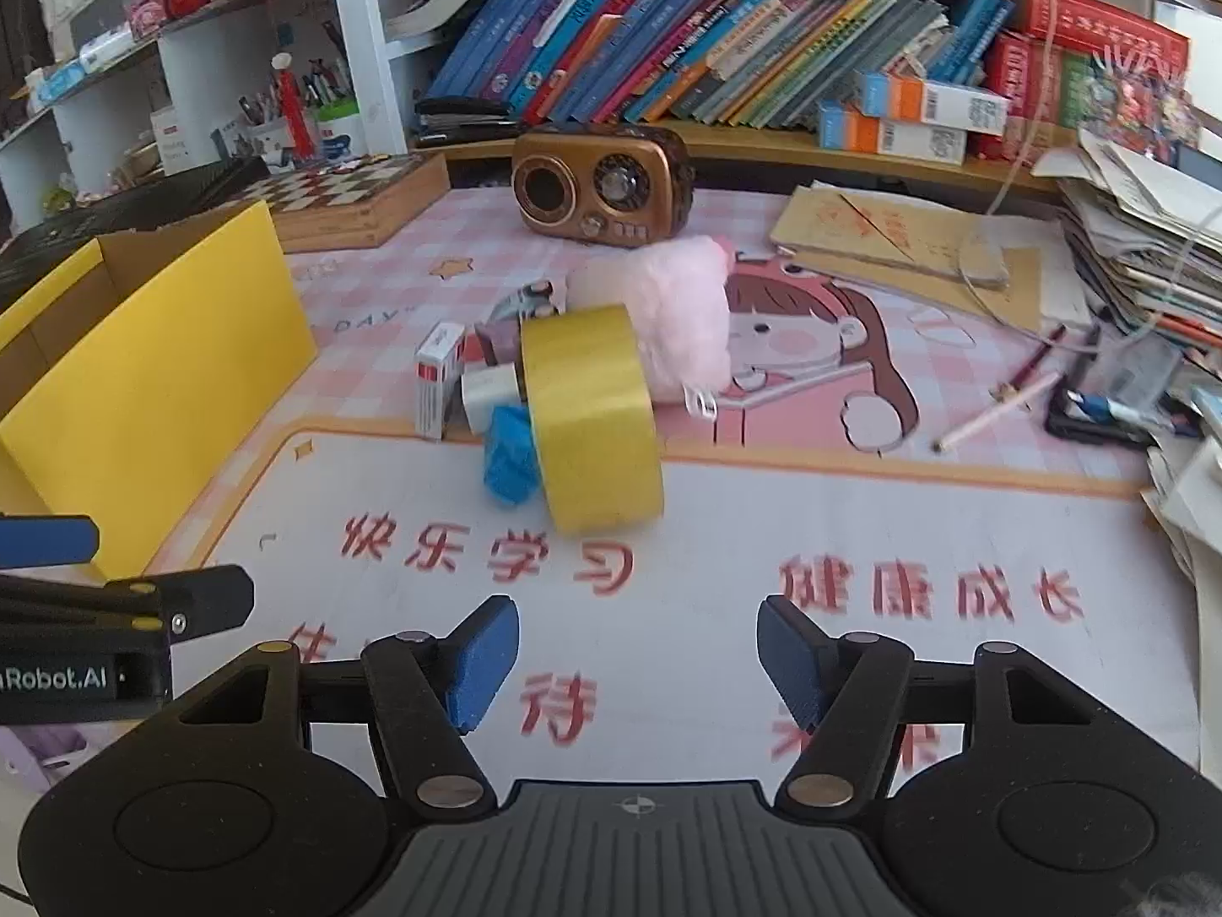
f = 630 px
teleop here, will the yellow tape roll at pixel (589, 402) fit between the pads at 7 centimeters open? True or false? true
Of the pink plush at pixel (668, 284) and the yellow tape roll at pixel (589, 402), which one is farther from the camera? the pink plush
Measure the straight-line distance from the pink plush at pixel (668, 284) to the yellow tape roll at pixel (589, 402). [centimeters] around 8.8 centimeters
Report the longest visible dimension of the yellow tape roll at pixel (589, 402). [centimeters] around 8.5 centimeters
